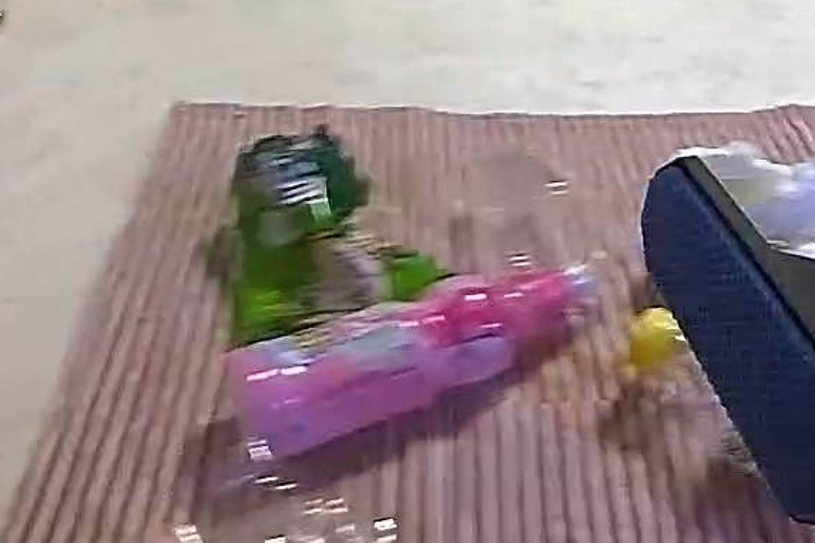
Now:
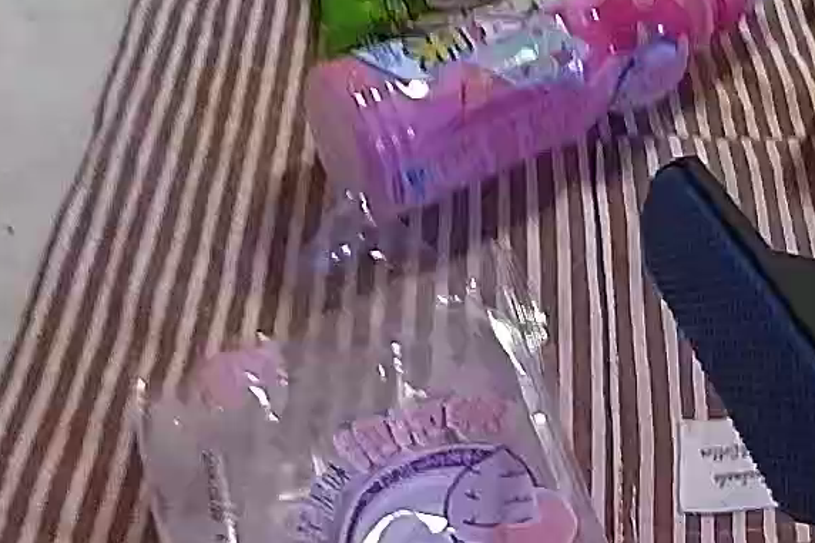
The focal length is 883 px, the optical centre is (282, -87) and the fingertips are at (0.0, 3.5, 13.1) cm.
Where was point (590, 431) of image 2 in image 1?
out of view
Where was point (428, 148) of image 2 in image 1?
[308, 410]
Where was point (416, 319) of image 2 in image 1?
[299, 523]
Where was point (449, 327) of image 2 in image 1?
[323, 529]
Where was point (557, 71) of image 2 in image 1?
[406, 358]
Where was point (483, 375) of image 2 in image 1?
out of view
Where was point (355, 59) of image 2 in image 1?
[258, 347]
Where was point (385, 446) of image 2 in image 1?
out of view
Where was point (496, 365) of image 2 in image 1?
out of view
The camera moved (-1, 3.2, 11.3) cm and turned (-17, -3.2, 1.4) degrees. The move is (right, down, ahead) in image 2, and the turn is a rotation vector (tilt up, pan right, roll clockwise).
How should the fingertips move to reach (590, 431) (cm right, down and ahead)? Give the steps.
In image 1: out of view, so can't triangulate
Depth by eye ≈ 20.2 cm
Right of the camera ≈ 8.5 cm
Down from the camera ≈ 14.3 cm
Offset = (right, down, depth) − fingertips = (8.5, 14.3, 20.2) − (0.0, 3.5, 13.1) = (8.5, 10.8, 7.1) cm
Between the fingers? no
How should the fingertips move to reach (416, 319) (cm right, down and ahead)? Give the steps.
In image 1: (299, 523)
Lens distortion: too large to triangulate
Depth by eye ≈ 21.3 cm
Right of the camera ≈ 3.5 cm
Down from the camera ≈ 10.7 cm
Offset = (right, down, depth) − fingertips = (3.5, 10.7, 21.3) − (0.0, 3.5, 13.1) = (3.5, 7.2, 8.2) cm
Between the fingers? no
